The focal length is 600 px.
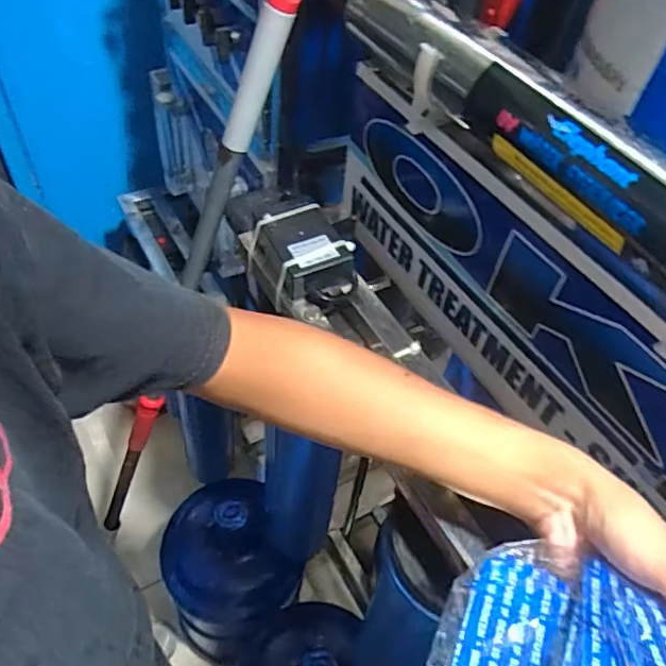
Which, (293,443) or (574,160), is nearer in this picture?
(574,160)

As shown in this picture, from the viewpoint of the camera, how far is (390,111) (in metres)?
0.502

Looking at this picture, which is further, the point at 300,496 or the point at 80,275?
the point at 300,496

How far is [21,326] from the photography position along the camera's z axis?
0.279 meters

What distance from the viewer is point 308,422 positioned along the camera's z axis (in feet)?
1.290

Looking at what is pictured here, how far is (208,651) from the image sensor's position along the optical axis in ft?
3.768

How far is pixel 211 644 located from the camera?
3.710 feet

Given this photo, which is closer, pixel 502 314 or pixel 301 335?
pixel 301 335

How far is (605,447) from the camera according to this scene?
419mm

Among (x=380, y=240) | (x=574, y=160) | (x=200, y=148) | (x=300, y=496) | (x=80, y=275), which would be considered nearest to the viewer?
(x=80, y=275)

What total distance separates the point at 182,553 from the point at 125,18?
2.865 ft

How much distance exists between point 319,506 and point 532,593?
2.336 feet

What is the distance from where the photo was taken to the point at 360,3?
478mm

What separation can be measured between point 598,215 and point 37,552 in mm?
367

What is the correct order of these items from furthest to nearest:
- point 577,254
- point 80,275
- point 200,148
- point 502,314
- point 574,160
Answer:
point 200,148 > point 502,314 > point 577,254 > point 574,160 > point 80,275

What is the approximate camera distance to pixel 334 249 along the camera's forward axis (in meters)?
0.533

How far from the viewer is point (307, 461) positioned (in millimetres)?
1032

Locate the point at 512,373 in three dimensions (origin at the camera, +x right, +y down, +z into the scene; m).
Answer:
(0.144, 0.032, 0.483)

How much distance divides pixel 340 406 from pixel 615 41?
1.017 ft

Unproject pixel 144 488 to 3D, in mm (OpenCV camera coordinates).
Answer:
(-446, 367, 1436)

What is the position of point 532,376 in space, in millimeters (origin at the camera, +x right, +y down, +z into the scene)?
(154, 33, 465)

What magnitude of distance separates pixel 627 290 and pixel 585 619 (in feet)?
0.589

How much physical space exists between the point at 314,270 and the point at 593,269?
0.240 meters
